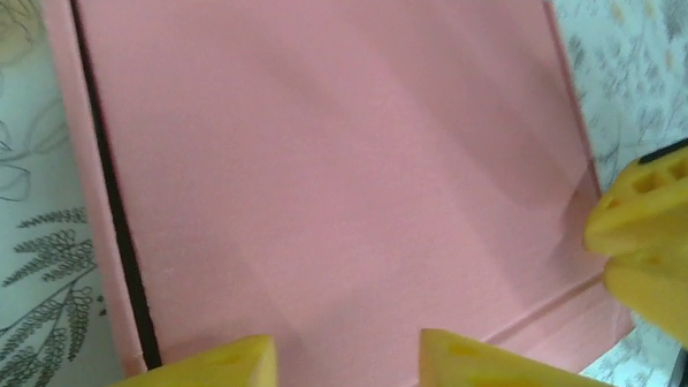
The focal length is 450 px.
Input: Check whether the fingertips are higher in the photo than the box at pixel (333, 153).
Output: no
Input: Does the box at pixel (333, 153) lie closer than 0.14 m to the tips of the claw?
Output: yes
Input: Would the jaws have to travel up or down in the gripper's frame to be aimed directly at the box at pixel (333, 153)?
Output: up
